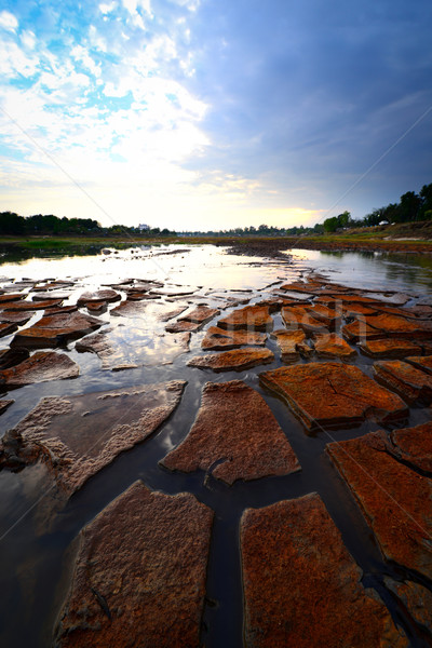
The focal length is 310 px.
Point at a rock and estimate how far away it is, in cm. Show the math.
Pixel: (96, 428)
Endpoints: (25, 443), (185, 385)
Apparent size = √((185 − 25)² + (443 − 385)²) = 170 px
True size ≈ 58.0 cm
Depth = focal length × true size / apparent size = 310 × 58.0 / 170 = 105.8 cm
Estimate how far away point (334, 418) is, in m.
1.056
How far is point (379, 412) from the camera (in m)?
1.098
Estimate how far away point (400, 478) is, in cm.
83.2
